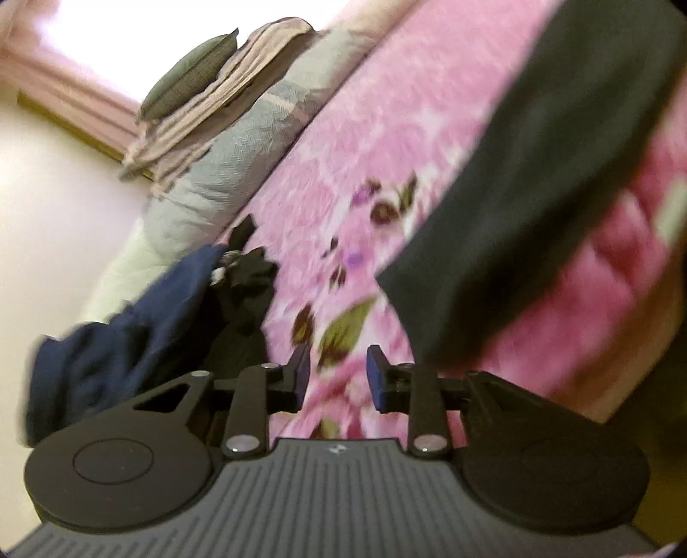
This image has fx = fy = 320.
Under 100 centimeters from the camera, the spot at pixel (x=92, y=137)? Nope
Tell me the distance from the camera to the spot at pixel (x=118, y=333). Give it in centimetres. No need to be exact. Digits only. 32
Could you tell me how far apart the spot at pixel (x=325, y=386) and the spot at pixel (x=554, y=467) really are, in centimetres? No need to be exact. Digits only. 24
